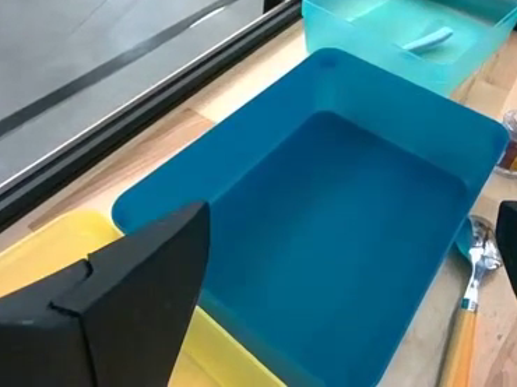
Operator: Would getting the blue bin at 338,172 to the yellow tray at 215,363 involve moving it closer to the camera or farther from the camera?
(A) closer (B) farther
Robot: A
Operator: Which way along the left-right axis of the frame is the hand from the yellow tray at 215,363?
(A) right (B) left
Robot: A
Operator: Imagine someone sliding the blue bin at 338,172 over to the yellow tray at 215,363. Right or left, in the image?
(A) right (B) left
Robot: B
